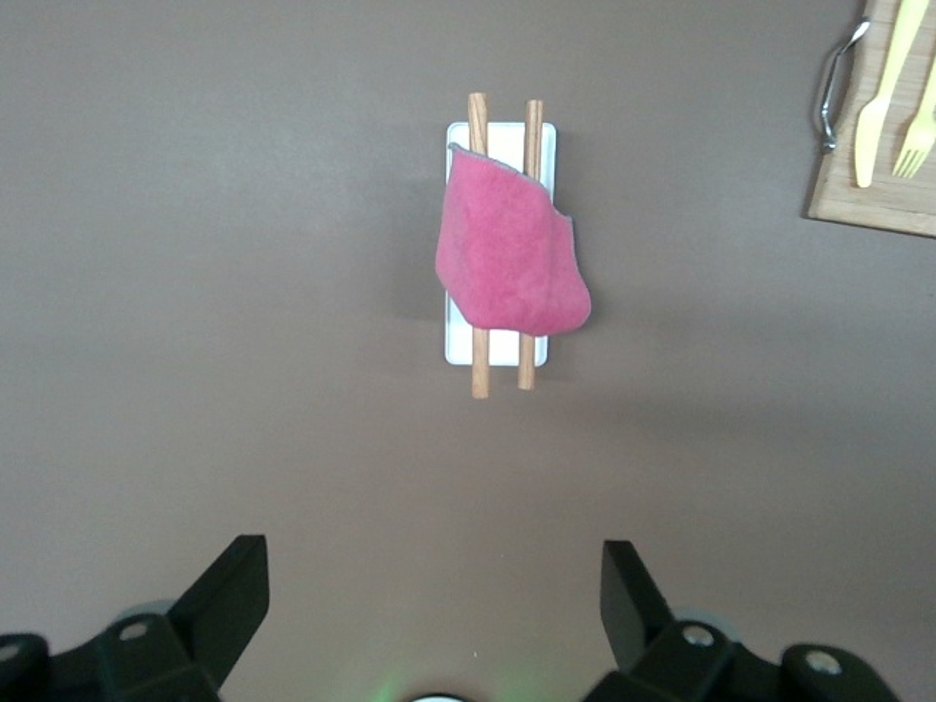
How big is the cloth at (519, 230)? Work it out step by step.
Physical size ≈ 12.0 cm
Opposite edges: (507, 327), (526, 176)
Size in the image = √((526 - 507)² + (327 - 176)²) = 152 px
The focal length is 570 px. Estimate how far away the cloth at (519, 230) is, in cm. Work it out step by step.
Depth = focal length × physical size / size in the image = 570 × 12.0 / 152 = 45.0 cm
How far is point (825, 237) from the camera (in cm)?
56.7
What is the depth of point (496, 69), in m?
0.547
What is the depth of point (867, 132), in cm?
53.0
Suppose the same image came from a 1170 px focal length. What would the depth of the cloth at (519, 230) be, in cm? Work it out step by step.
Depth = focal length × physical size / size in the image = 1170 × 12.0 / 152 = 92.4 cm
